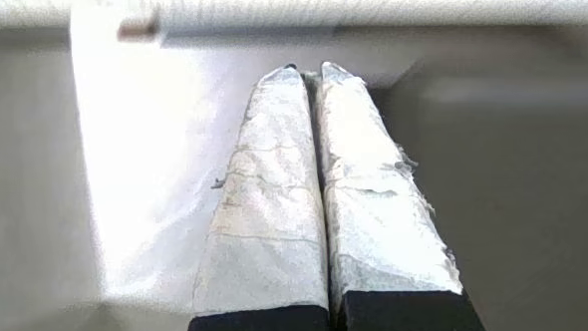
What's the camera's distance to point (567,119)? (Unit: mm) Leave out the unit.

353

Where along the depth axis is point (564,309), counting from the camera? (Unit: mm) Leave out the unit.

443

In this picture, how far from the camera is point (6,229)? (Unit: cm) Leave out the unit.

49.9

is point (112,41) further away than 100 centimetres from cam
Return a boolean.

True

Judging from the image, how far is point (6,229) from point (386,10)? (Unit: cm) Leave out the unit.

35.4

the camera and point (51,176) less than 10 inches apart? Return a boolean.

False

